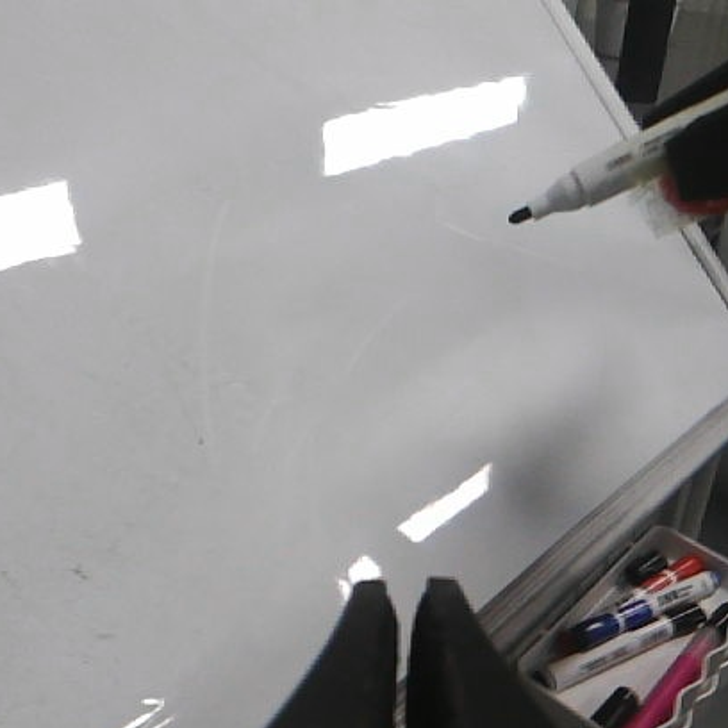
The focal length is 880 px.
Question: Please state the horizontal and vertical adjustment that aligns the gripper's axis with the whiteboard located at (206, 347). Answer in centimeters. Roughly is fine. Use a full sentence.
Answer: The gripper should go 7 cm to the left and 2 cm down.

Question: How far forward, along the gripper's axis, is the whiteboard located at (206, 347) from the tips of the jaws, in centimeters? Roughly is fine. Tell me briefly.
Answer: 20 cm.

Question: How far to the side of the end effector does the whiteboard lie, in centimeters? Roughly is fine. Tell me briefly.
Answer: That's 7 cm to the left.

